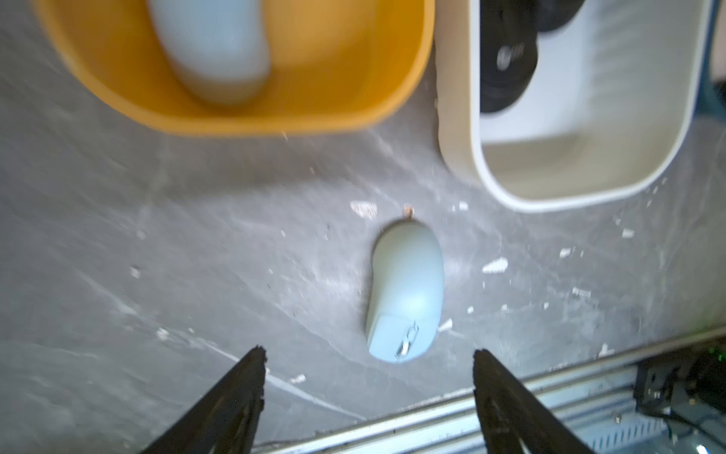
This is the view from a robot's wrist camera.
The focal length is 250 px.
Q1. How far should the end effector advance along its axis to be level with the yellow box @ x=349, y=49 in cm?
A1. 14.4 centimeters.

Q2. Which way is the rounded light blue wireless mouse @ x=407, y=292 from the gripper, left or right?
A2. Right.

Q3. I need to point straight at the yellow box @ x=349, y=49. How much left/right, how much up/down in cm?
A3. Left: 1.1 centimeters; up: 10.7 centimeters.

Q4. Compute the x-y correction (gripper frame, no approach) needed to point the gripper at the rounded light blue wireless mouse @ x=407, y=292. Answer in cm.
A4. Right: 3.0 centimeters; down: 3.8 centimeters.

